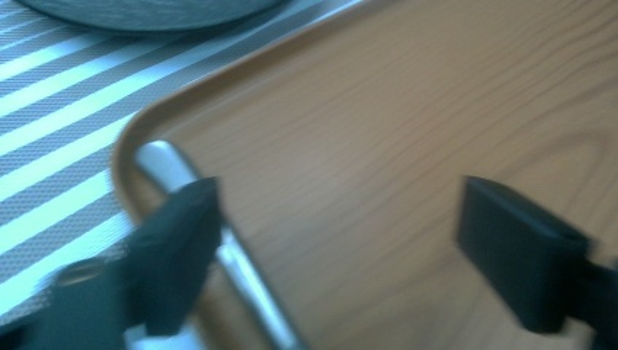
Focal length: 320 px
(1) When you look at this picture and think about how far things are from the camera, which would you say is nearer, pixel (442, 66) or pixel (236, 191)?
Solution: pixel (236, 191)
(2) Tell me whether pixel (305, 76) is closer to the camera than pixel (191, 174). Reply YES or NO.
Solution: NO
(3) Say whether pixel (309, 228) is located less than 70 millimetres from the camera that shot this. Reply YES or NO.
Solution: NO
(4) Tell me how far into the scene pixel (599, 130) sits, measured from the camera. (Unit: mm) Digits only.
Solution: 172
